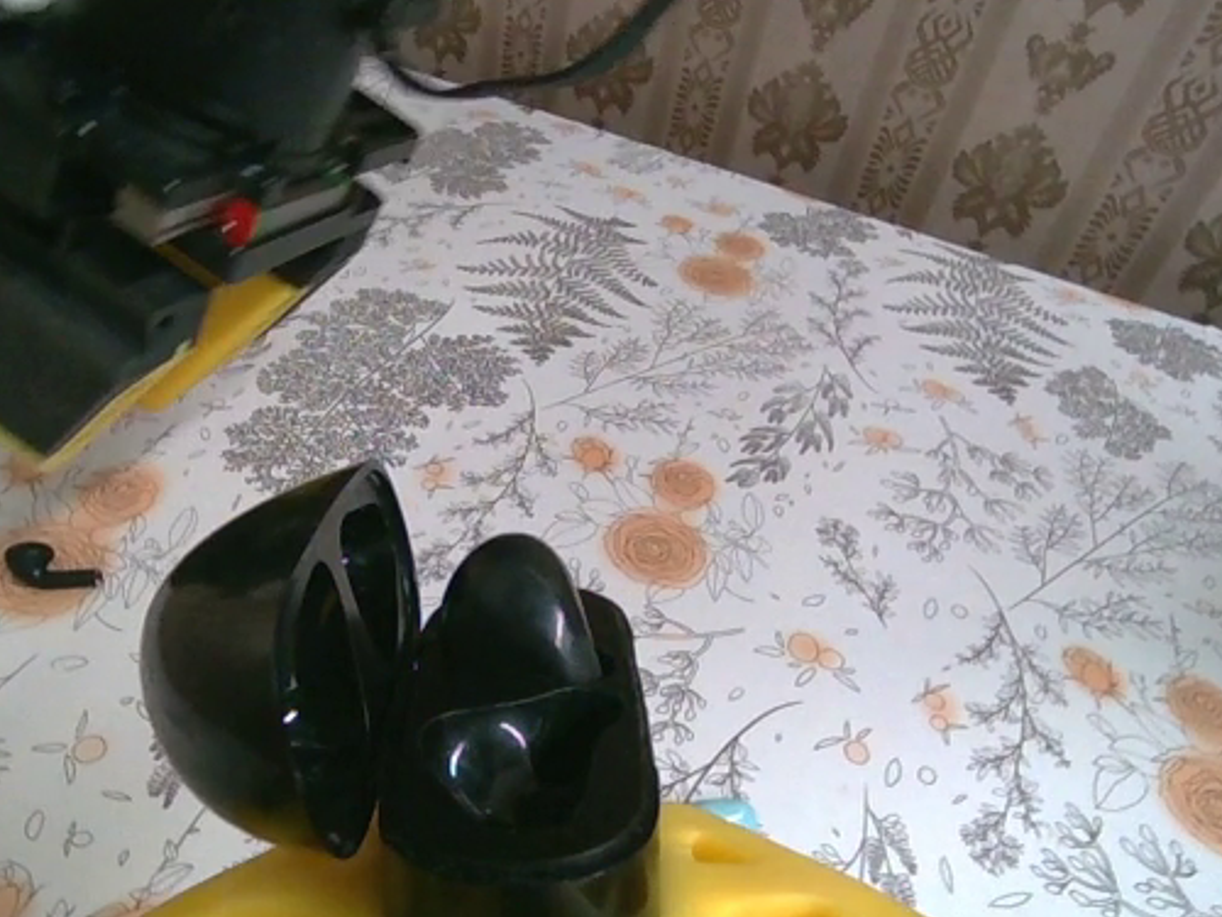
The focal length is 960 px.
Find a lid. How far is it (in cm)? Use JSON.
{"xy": [304, 700], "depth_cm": 6.3}
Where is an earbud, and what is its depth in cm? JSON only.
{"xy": [32, 558], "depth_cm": 32.1}
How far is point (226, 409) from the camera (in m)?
0.397
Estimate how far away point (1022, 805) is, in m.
0.299
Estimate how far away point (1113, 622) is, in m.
0.361
